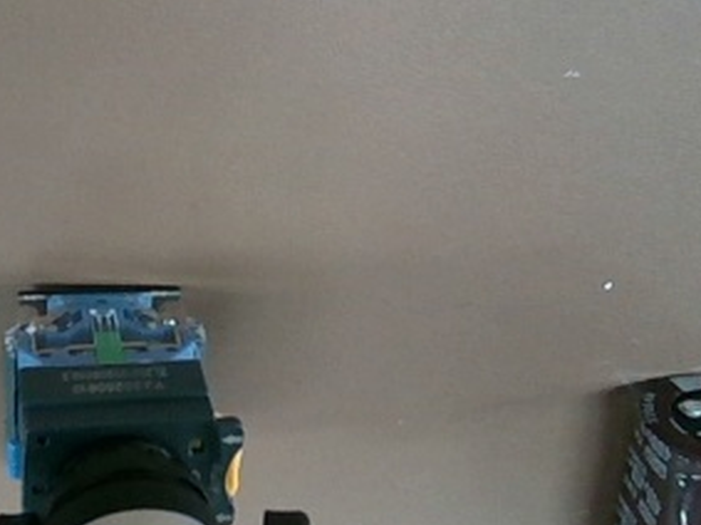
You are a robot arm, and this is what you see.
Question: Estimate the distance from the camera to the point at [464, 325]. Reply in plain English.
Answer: Relative to the camera, the point at [464, 325] sits at a depth of 21.5 cm.

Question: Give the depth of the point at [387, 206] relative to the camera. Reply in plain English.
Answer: The camera is separated from the point at [387, 206] by 19.6 cm.

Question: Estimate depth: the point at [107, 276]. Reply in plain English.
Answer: From where the picture was taken, the point at [107, 276] is about 18.9 cm away.

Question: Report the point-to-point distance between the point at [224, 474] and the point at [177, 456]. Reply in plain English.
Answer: The distance from the point at [224, 474] to the point at [177, 456] is 1.2 cm.

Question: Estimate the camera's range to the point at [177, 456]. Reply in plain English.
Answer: The point at [177, 456] has a depth from the camera of 15.9 cm.

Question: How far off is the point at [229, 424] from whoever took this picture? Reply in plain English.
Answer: The distance between the lens and the point at [229, 424] is 17.1 cm.

